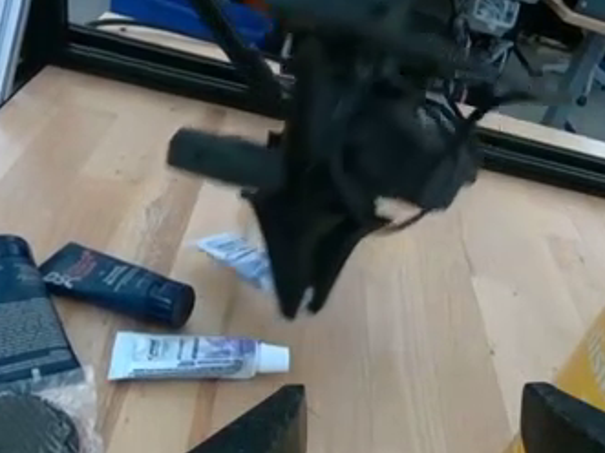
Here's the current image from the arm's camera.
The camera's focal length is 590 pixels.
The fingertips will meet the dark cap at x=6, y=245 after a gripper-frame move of 219 mm left, 34 mm down and 243 mm forward.
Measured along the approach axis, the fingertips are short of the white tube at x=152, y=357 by 209 mm.
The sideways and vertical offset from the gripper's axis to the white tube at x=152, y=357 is 127 mm left and 91 mm down.
